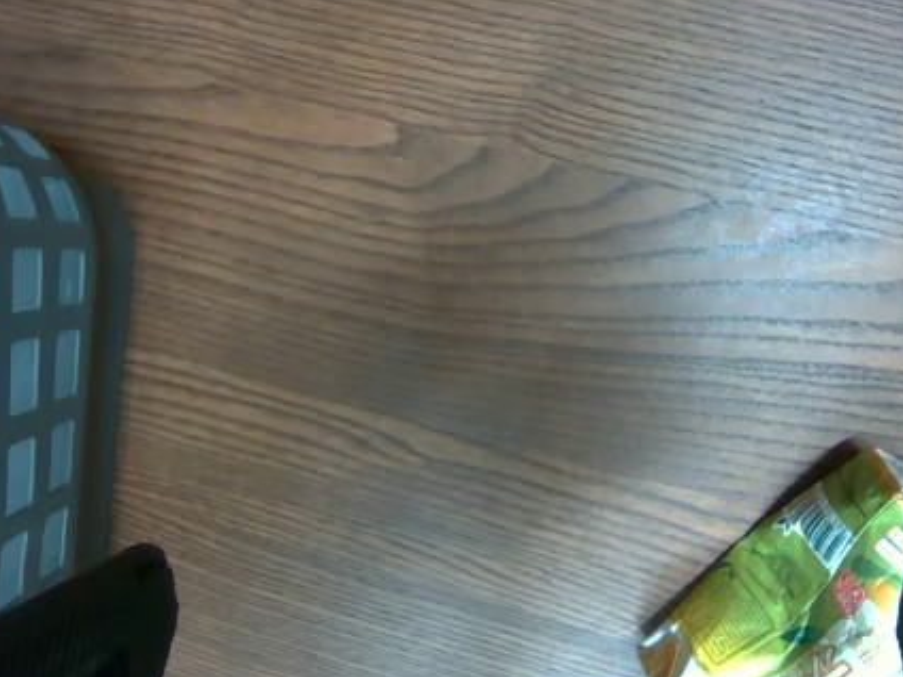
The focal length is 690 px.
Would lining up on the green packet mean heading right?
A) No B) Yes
B
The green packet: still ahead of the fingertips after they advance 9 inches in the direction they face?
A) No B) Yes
A
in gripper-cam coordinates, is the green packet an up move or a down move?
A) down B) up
A
